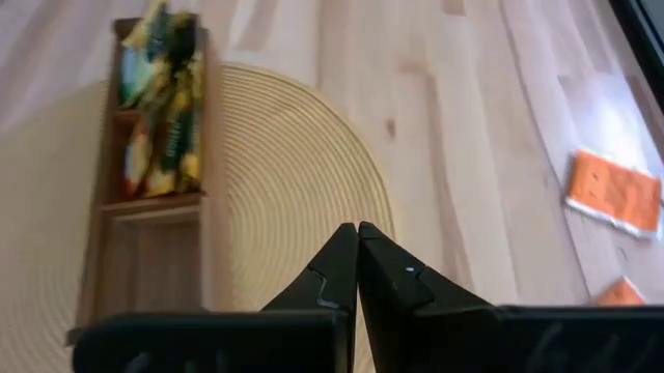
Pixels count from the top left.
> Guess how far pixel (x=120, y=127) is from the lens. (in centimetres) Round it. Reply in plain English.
About 26 centimetres.
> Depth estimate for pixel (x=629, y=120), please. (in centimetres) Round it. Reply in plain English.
That's 33 centimetres.
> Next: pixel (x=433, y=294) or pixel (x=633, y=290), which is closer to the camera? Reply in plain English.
Pixel (x=433, y=294), it seems.
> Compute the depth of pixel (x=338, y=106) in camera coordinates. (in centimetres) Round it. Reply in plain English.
It's roughly 33 centimetres from the lens.
